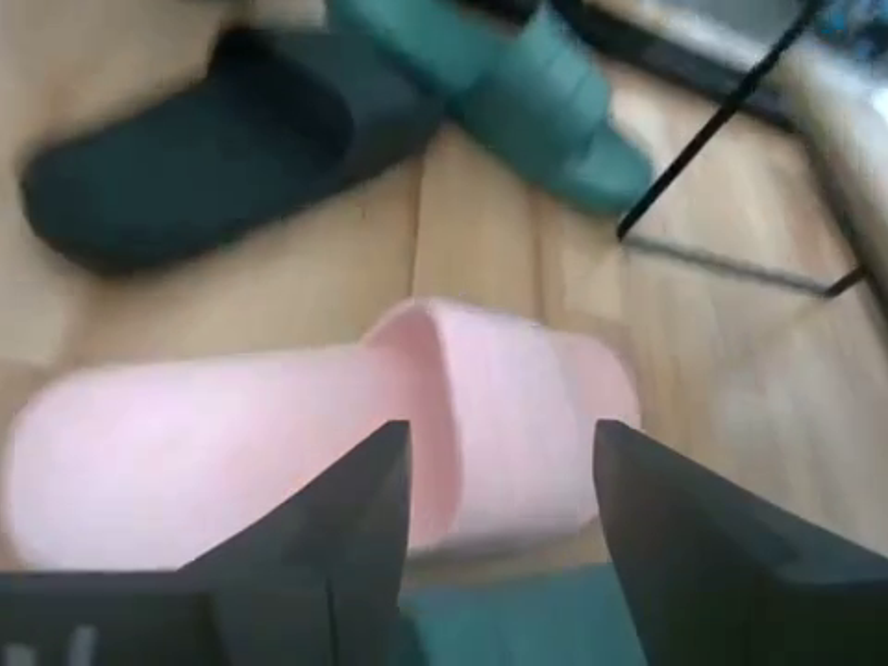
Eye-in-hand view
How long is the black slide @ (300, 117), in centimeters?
18.5 centimeters.
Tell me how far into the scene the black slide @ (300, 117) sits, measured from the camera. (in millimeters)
The camera is 299 millimeters from the black slide @ (300, 117).
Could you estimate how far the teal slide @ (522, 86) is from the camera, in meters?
Roughly 0.368 meters from the viewpoint.
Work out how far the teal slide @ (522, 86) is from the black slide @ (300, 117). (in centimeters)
Roughly 14.4 centimeters.
